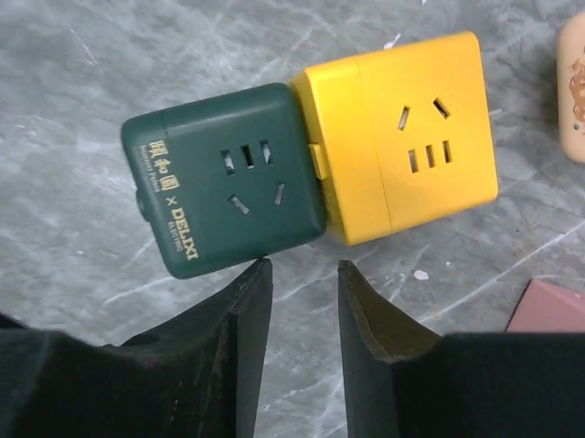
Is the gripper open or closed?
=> Open, with a gap
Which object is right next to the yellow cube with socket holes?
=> A dark green cube with socket holes is right next to it.
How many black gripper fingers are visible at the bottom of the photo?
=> There are two black gripper fingers.
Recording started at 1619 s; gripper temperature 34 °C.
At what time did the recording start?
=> 1619 s
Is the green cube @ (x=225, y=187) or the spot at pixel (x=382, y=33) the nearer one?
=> green cube @ (x=225, y=187)
